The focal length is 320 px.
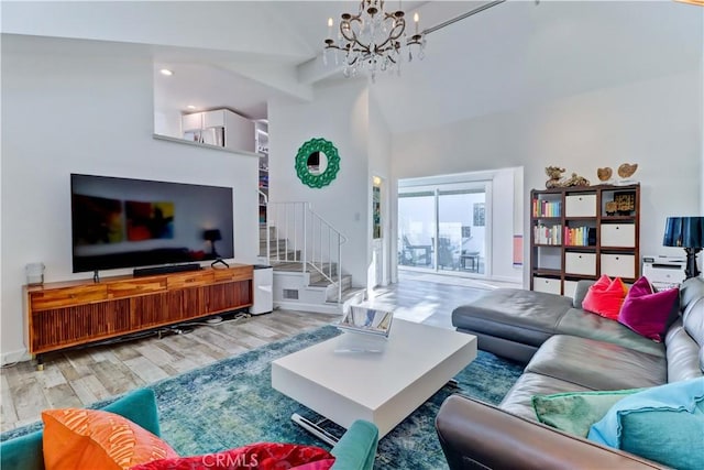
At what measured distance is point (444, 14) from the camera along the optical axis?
12.7 ft

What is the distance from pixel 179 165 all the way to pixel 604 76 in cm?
543

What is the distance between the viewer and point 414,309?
176 inches

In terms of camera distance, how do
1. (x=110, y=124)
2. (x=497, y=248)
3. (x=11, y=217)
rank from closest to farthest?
(x=11, y=217)
(x=110, y=124)
(x=497, y=248)

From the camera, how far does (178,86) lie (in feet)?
17.5

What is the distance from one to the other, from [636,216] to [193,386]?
16.3 feet

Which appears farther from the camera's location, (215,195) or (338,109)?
(338,109)

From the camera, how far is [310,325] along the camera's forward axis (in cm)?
380

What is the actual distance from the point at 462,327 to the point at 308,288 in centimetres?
228

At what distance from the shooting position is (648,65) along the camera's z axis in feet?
12.4

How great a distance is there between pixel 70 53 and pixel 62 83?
300 mm

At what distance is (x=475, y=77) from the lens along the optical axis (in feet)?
15.3

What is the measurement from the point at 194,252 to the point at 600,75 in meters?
5.50

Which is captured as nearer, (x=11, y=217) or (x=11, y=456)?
(x=11, y=456)

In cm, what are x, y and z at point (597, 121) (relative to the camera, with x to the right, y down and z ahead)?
(324, -149, 423)

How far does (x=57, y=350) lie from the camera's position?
9.91ft

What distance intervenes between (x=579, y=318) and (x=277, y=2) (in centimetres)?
470

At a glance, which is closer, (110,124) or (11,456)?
(11,456)

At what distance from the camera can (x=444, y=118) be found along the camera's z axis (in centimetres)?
546

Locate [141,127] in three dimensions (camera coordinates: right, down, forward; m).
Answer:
(-2.38, -1.22, 3.62)

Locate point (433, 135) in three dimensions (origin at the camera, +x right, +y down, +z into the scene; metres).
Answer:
(1.46, -1.76, 5.71)

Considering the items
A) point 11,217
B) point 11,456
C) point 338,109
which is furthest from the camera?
point 338,109

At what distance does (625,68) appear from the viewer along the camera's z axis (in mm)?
3881
